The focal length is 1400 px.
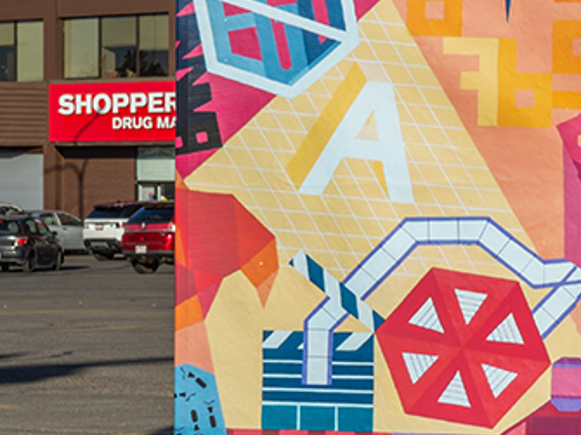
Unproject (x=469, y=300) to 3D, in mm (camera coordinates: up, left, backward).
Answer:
(-230, -494, -3849)

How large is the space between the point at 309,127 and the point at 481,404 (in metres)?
0.91

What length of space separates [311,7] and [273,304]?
831 mm

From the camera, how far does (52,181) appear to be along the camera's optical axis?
55.0m

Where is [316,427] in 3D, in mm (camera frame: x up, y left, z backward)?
(-580, -73, -3878)

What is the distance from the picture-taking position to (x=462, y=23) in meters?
3.84

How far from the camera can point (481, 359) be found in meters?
3.84

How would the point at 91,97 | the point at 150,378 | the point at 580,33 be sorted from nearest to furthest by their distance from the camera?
the point at 580,33, the point at 150,378, the point at 91,97

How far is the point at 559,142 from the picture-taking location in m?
3.81

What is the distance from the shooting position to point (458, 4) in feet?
12.6

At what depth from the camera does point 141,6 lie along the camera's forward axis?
5397cm

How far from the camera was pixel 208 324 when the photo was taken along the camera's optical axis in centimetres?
391

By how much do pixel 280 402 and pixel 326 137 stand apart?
0.75 meters

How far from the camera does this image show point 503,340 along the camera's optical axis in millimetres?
3834

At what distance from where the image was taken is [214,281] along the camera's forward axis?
12.8 ft

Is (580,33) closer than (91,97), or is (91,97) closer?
(580,33)

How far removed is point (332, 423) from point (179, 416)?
426 mm

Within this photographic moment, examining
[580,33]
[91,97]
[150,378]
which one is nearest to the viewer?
[580,33]

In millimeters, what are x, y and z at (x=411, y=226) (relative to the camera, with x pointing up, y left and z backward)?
(-24, -337, -3867)

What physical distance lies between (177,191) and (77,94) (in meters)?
50.7

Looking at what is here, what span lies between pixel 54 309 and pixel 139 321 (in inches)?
117

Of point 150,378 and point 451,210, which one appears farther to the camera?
point 150,378

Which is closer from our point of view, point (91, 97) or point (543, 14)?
point (543, 14)
